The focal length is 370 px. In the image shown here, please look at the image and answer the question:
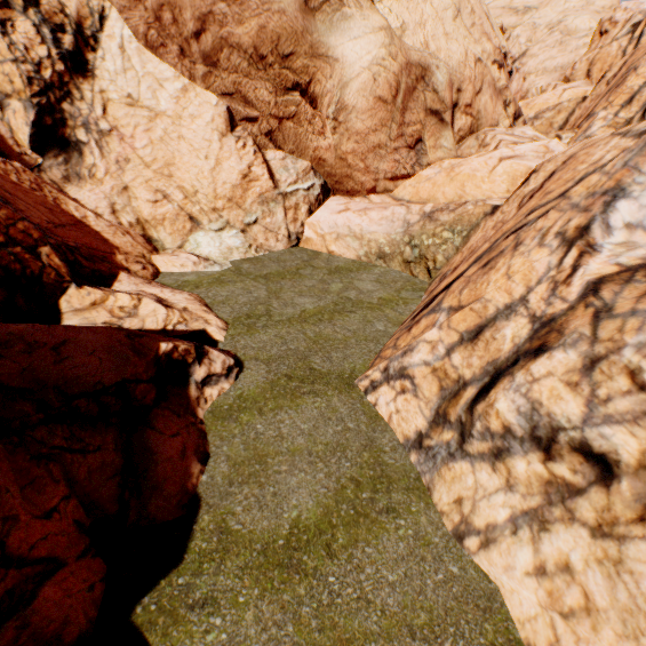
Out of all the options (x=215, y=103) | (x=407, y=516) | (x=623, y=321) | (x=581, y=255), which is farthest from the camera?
(x=215, y=103)

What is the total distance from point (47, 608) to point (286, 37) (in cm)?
1839

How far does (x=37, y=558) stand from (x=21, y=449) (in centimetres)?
171

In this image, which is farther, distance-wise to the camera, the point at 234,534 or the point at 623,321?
the point at 234,534

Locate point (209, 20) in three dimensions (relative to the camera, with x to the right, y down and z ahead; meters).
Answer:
(-4.41, -11.87, 14.31)

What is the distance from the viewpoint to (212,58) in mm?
14930

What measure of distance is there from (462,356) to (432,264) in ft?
26.4

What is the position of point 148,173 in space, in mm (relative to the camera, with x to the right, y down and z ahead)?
(-6849, -5893, 14534)

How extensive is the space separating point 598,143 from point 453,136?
40.0 ft

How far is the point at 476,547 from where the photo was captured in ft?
18.3

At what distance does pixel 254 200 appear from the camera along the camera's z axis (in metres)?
15.6

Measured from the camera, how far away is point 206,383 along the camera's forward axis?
8.06 meters

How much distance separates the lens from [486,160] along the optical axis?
1623cm

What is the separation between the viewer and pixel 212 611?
15.7 ft

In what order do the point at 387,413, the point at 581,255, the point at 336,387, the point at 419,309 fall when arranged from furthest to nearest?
1. the point at 419,309
2. the point at 336,387
3. the point at 387,413
4. the point at 581,255

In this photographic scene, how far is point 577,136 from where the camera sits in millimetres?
24097

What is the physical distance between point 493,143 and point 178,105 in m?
14.8

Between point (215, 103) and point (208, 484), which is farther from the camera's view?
point (215, 103)

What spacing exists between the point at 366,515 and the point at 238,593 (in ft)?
7.26

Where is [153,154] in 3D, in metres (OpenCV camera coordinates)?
(-6.73, -6.72, 14.74)

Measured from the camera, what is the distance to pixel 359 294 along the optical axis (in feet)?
43.3

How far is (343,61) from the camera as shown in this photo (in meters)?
15.7

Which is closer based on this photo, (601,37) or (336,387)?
(336,387)
